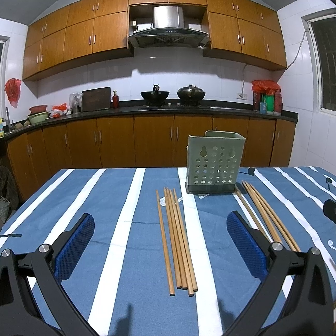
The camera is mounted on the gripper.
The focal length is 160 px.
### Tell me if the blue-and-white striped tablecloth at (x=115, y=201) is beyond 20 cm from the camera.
Yes.

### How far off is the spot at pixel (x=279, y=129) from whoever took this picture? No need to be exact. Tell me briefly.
Close to 149 cm.

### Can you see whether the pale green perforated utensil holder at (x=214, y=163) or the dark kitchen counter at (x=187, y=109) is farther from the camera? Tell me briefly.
The dark kitchen counter is the farther one.

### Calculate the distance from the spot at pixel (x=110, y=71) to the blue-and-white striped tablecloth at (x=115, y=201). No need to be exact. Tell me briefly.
roughly 199 cm

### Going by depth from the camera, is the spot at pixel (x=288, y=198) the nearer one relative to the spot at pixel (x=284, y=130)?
Yes.

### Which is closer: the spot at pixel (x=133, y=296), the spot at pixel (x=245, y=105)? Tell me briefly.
The spot at pixel (x=133, y=296).

